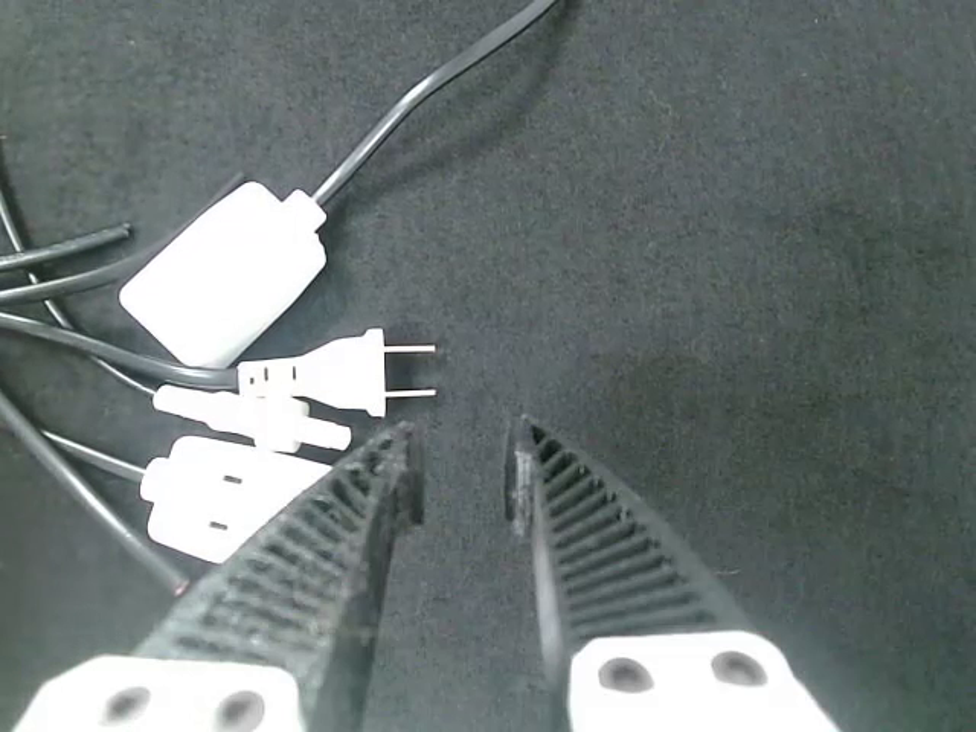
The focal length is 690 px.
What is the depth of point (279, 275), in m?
0.187
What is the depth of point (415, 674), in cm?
18.5
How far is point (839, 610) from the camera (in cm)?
19.1
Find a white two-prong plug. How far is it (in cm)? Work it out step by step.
Position in the image: (340, 374)
Endpoints: (332, 406), (343, 339)
Span in pixels = sqrt((343 - 332)^2 + (406 - 339)^2) = 68 px
Physical span: about 1.8 cm
Depth = focal length * physical span / span in pixels = 690 * 1.8 / 68 = 18.3 cm
